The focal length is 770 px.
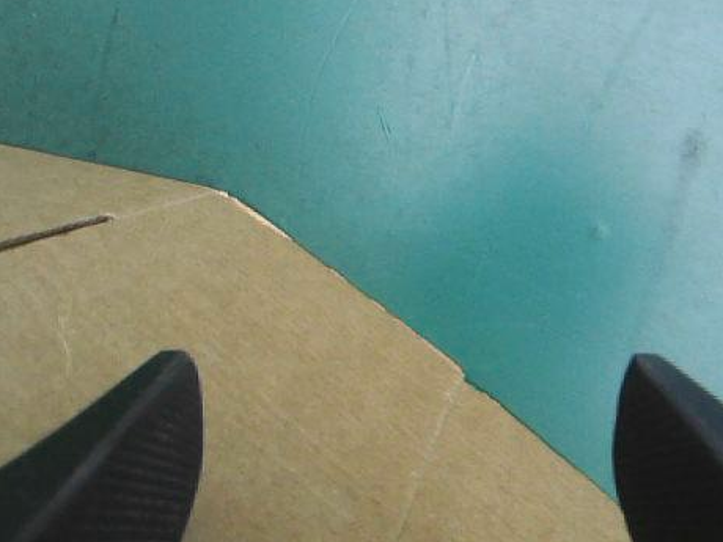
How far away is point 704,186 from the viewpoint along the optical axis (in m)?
0.230

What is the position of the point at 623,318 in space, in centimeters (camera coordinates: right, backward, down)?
(8.2, -24.2, 1.5)

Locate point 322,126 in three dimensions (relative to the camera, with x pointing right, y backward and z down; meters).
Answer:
(-0.013, -0.254, -0.048)

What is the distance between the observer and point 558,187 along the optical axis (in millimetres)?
240

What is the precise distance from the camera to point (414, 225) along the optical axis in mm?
252

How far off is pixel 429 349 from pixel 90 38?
157 millimetres

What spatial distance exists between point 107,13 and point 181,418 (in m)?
0.195

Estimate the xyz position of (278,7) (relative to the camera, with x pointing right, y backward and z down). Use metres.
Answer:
(-0.027, -0.251, -0.087)

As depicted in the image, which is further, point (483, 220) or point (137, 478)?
point (483, 220)

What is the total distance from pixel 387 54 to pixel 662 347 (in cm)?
12.7

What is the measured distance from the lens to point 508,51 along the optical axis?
0.775 feet

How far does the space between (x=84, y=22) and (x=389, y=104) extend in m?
0.111

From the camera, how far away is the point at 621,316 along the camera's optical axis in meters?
0.242

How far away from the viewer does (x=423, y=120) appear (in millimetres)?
246

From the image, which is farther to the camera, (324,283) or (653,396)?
(324,283)

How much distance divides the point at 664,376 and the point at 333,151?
6.43 inches

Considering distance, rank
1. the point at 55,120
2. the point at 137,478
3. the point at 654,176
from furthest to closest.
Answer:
the point at 55,120, the point at 654,176, the point at 137,478

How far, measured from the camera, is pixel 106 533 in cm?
9.3

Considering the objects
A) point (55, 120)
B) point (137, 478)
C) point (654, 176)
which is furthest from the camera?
point (55, 120)

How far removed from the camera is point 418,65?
0.798 ft

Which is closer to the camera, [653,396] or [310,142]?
[653,396]

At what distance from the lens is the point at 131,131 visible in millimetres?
270

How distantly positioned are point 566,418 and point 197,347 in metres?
0.126
